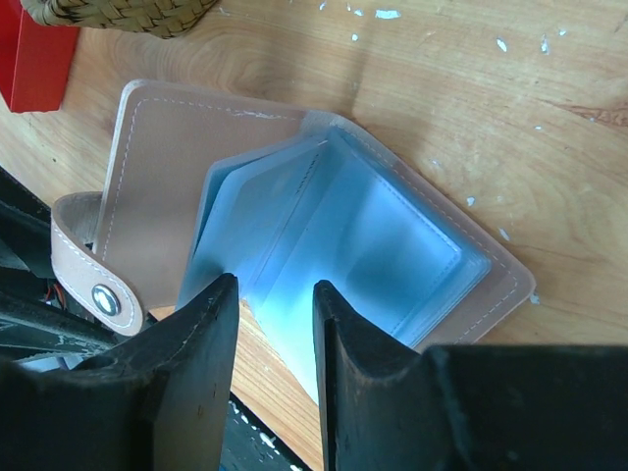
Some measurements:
What's the distance from my viewpoint to the blue-grey sleeves near 350,235? Roughly is fine.
About 0.14 m
Compare the depth of the surface at 420,191 and the surface at 616,30. Which is farther?
The surface at 420,191
need distance the surface at 398,43 to the blue-grey sleeves near 350,235
Roughly is fine.
About 0.06 m
